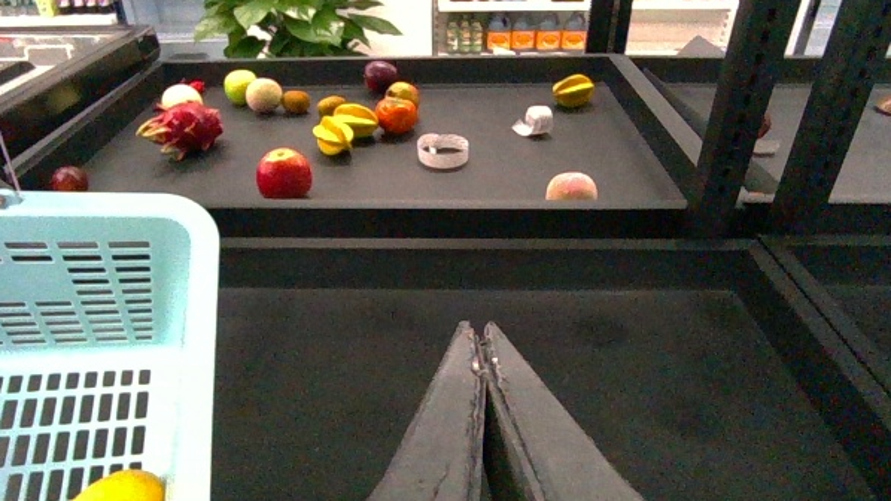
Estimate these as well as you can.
Tell me the along-axis distance from the gripper's tips to the basket at pixel [78, 297]. Report lengths in m. A rough figure will do.
~0.27 metres
how far is the basket at pixel [78, 297] off the gripper centerline, left or right, in m? A rough figure will do.
left 0.26 metres
